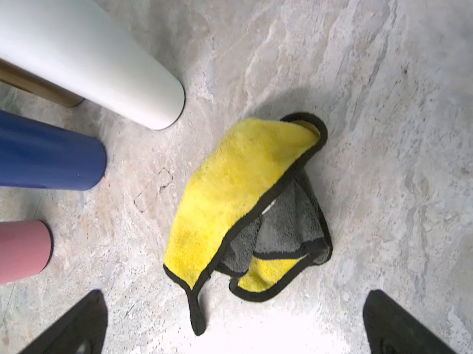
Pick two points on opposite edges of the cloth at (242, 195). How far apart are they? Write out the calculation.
Physical span ≈ 13.0 cm
Endpoints: (217, 147), (288, 284)
Span in the image = √((288 - 217)² + (284 - 147)²) = 154 px
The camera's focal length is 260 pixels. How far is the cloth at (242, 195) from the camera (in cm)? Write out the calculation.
Distance from the camera = focal length × physical span / span in the image = 260 × 13.0 / 154 = 21.9 cm
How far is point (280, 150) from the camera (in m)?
0.20
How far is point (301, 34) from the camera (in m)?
0.28
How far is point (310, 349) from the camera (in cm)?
23.3
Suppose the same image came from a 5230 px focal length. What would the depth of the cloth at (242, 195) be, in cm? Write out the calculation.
Distance from the camera = focal length × physical span / span in the image = 5230 × 13.0 / 154 = 441.5 cm
